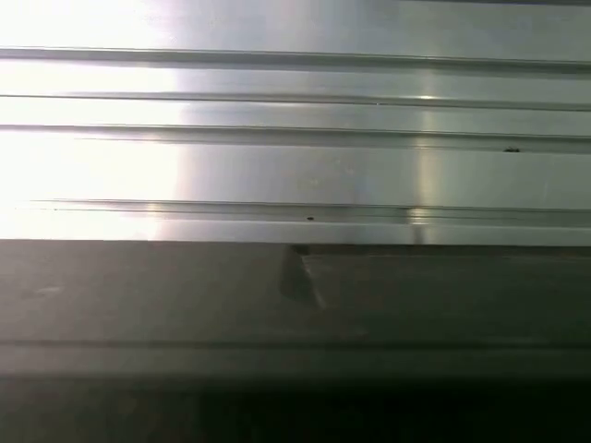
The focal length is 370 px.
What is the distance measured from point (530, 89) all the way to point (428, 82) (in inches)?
2.22

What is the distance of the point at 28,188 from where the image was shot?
0.203 m

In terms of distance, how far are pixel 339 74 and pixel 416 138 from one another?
0.056 metres

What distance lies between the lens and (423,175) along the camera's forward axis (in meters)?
0.210

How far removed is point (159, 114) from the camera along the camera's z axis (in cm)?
19.7

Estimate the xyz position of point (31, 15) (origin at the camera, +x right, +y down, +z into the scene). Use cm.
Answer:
(-13.6, -10.9, 18.8)

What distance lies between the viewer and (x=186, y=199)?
208mm

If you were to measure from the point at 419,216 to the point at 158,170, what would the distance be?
153 millimetres

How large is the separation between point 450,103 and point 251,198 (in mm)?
122

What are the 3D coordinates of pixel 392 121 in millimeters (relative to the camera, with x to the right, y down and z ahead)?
(55, -57, 201)

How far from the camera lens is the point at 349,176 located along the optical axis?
20.9 centimetres

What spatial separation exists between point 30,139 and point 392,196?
0.668ft

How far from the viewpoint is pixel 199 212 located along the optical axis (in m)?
0.211

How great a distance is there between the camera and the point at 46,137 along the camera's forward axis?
199 mm

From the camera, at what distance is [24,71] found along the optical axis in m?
0.190

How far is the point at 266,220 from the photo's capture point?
8.32 inches

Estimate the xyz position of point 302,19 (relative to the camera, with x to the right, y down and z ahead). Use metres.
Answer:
(0.005, -0.108, 0.191)
